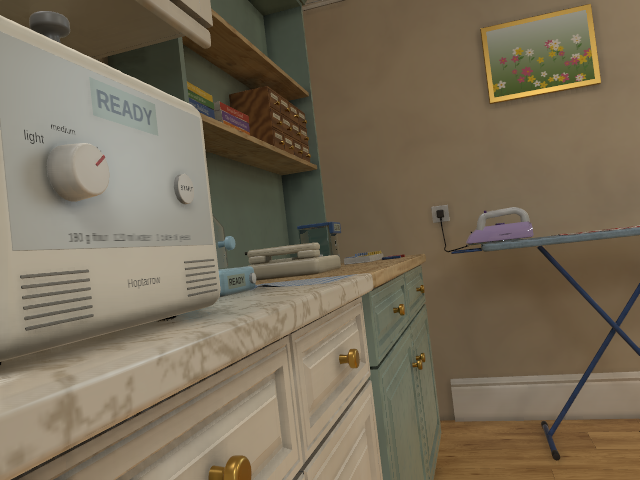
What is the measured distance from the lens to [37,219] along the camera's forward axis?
31.3cm

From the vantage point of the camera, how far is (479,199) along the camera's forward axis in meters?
2.588

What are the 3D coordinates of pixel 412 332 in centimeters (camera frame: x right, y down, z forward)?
(29.1, 29.1, 162.8)

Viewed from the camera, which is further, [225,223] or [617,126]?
[617,126]

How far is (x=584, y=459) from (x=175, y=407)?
213.7cm

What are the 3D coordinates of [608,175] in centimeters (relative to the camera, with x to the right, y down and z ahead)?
(135.2, -30.2, 242.2)

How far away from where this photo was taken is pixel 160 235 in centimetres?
43.4

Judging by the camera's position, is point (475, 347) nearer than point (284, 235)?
No

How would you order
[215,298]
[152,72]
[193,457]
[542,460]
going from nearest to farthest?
[193,457], [215,298], [152,72], [542,460]

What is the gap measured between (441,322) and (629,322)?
33.57 inches

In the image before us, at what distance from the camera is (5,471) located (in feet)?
0.702

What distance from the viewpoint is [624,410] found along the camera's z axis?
2.391 meters

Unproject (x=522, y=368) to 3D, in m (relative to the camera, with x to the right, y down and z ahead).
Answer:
(0.993, 0.630, 2.535)

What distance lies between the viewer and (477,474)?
78.81 inches

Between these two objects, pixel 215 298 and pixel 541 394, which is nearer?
pixel 215 298

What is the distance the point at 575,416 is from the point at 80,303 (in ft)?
8.658

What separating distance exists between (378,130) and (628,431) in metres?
1.813

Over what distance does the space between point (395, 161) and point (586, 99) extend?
36.99 inches

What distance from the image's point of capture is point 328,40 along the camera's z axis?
280.7 centimetres

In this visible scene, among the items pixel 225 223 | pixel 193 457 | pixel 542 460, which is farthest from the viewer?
pixel 542 460

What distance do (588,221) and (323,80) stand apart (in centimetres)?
152.2

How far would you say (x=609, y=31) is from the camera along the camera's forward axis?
2.417 m

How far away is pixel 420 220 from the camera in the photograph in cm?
267.2
